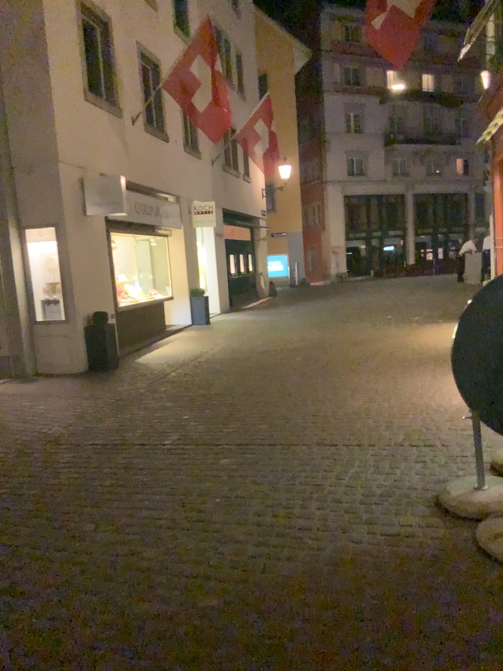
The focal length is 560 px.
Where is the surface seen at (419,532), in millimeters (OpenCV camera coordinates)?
(871, 1052, 2867)

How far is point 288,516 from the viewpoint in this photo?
128 inches

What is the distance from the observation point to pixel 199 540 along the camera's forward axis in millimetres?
3096

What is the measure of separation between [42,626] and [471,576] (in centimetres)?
193

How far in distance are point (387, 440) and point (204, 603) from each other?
2175mm

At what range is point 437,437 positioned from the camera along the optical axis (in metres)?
4.12

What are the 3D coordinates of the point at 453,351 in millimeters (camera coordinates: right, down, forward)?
(1113, 127, 3049)

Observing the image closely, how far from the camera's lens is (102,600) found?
104 inches

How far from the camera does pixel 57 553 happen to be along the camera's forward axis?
124 inches

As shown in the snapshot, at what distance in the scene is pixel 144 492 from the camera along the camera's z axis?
12.7ft

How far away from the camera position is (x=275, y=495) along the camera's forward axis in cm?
357

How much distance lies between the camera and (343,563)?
267cm

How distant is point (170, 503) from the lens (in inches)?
143

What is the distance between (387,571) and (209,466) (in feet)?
6.30

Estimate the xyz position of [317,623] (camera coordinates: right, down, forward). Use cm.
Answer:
(27, 121, 228)
